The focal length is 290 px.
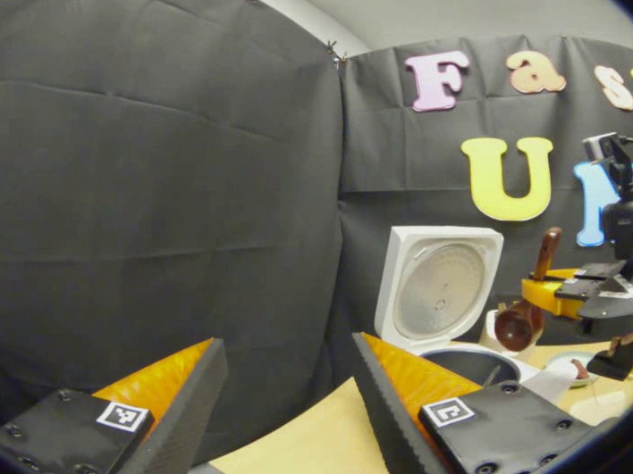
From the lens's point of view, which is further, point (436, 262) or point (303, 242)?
point (303, 242)

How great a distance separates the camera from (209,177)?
2.446 ft

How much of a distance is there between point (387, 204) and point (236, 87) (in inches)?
30.65

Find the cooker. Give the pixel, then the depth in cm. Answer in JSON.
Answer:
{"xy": [436, 292], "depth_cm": 52.6}

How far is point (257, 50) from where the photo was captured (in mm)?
845

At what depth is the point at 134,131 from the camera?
0.540 metres

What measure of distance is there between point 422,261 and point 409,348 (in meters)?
0.237

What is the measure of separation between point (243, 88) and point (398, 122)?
69.9 centimetres

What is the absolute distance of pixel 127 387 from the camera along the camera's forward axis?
0.080 meters

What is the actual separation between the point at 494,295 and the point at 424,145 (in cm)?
73.2

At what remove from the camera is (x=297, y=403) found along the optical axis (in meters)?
1.109

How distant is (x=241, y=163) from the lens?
33.16 inches

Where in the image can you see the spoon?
(527, 311)

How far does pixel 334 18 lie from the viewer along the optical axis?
2171 millimetres

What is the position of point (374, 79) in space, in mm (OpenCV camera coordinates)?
(318, -892, 1217)

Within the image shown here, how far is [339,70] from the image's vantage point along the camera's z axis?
4.374 ft

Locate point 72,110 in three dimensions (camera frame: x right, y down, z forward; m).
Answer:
(-0.533, -0.314, 0.397)

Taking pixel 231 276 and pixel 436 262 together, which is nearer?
pixel 436 262

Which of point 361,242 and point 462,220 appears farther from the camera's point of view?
point 361,242
